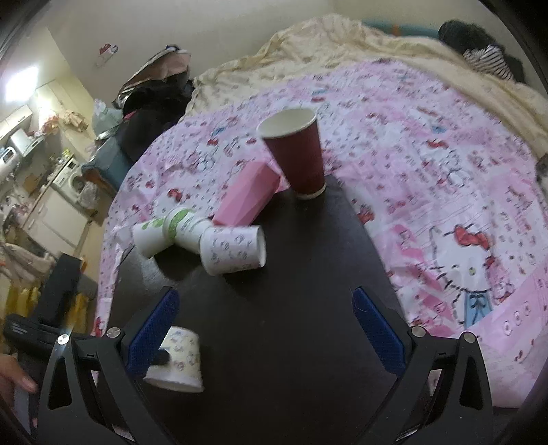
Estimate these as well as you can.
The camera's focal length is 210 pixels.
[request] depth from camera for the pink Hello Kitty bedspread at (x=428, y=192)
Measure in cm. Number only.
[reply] 24.0
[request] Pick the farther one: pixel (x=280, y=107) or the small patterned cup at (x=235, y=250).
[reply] pixel (x=280, y=107)
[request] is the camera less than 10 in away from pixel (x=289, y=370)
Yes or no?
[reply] Yes
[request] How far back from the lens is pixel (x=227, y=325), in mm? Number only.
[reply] 248
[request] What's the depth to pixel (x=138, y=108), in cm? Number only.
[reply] 90.1
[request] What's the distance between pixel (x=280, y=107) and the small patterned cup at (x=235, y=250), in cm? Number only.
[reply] 49.3
